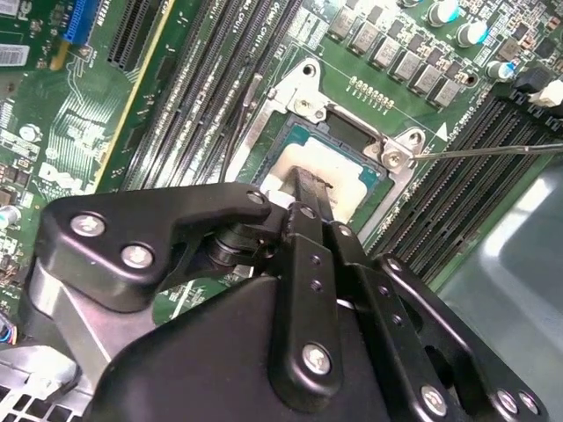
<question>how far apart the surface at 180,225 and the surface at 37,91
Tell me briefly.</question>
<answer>roughly 0.114 m</answer>
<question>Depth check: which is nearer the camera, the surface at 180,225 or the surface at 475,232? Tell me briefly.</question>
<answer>I'd say the surface at 180,225.</answer>
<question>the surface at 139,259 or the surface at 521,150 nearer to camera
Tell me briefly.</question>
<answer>I'd say the surface at 139,259.</answer>
